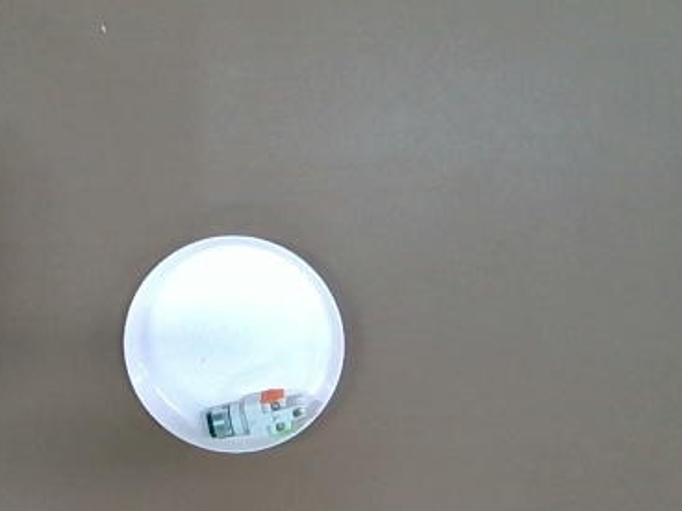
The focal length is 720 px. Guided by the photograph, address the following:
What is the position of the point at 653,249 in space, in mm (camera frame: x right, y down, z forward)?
(261, -4, 632)

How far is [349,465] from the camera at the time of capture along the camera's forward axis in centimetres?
62.2

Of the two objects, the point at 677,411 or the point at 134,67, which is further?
the point at 677,411

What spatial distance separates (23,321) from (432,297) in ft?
1.157

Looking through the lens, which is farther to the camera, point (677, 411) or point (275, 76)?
point (677, 411)

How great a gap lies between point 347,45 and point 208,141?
0.450 ft

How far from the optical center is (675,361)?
0.639 m

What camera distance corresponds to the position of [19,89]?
0.585 metres

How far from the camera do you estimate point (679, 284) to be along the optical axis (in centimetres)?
63.6

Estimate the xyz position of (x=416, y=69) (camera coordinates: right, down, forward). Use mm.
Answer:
(59, -150, 610)

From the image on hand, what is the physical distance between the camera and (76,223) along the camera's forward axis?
594 mm

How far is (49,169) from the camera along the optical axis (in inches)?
23.22

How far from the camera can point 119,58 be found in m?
0.590

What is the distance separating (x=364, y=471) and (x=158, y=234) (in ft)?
0.897

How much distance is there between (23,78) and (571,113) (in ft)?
1.484

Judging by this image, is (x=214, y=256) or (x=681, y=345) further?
(x=681, y=345)

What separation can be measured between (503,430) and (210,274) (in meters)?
0.288

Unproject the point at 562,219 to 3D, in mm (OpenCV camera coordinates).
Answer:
(183, -29, 625)

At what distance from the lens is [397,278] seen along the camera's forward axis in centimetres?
61.7

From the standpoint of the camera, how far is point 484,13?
61.2 cm

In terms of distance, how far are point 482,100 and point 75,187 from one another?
345 mm
